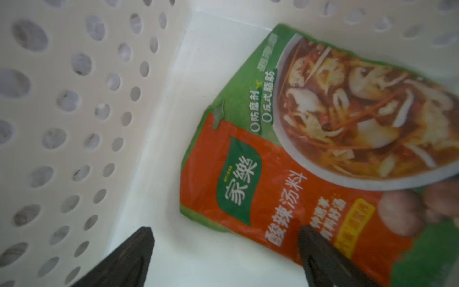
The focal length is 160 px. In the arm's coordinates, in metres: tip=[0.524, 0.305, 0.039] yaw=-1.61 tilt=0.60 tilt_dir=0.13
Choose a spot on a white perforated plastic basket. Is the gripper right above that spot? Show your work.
White perforated plastic basket: at (115, 72)
Spot straight below the gripper: (227, 234)
Offset right in the picture ≈ -0.051 m
Offset up in the picture ≈ 0.079 m
Picture right, in the arm's axes = (cos(yaw), sin(yaw)) = (cos(-1.61), sin(-1.61)) = (-0.039, -0.999)
Picture up, in the arm's axes = (-sin(yaw), cos(yaw)) = (0.999, -0.039)
Move = offset right · picture right + offset up · picture up = -0.051 · (-0.039, -0.999) + 0.079 · (0.999, -0.039) = (0.081, 0.048) m
Target = tip + move = (0.524, 0.305) + (0.081, 0.048) = (0.605, 0.353) m
Distance to move = √(0.081² + 0.048²) = 0.094 m
Lined up (within 0.02 m)? 0.094 ≥ 0.02, so no
